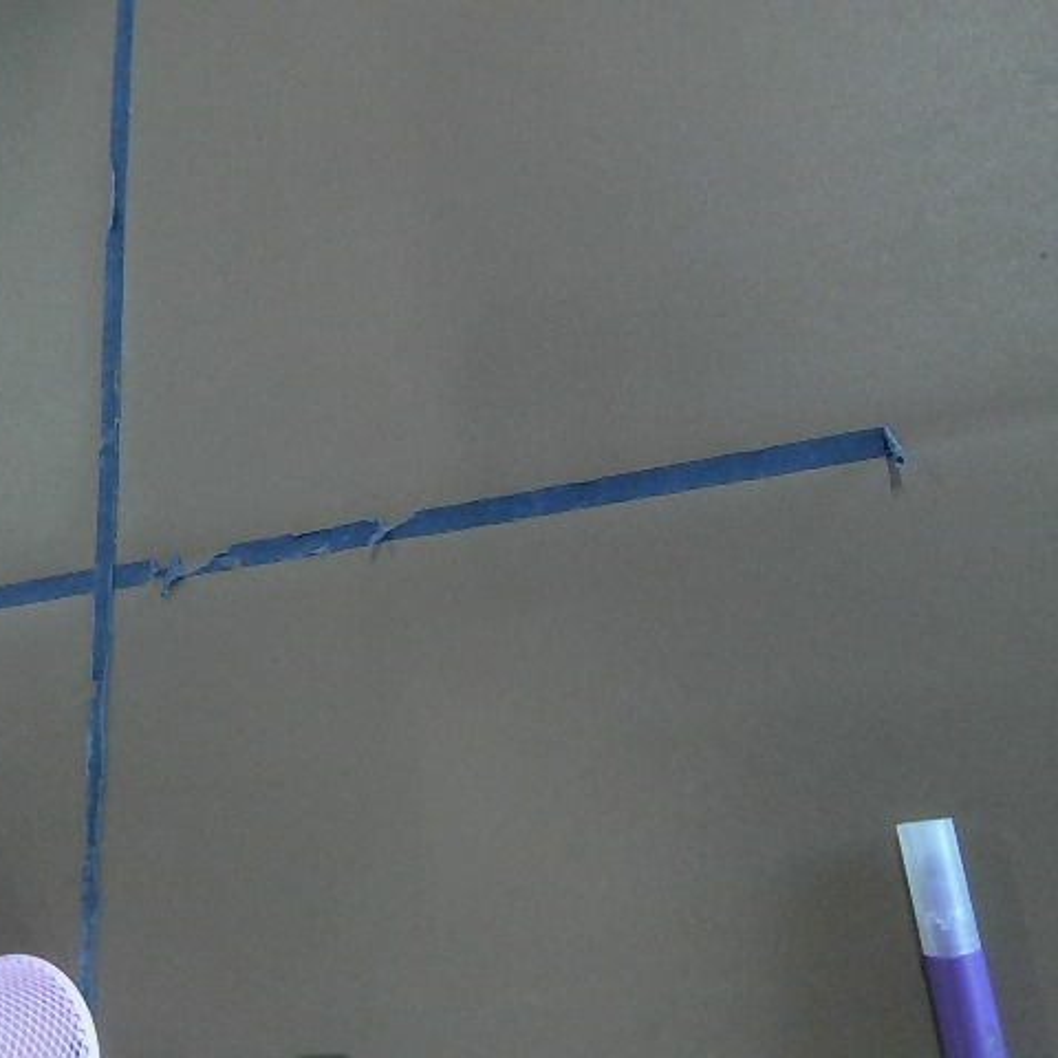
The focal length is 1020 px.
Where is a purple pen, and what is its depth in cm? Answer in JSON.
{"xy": [955, 964], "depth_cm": 27.5}
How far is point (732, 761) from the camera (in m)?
0.320
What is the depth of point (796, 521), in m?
0.332
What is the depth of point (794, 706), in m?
0.318
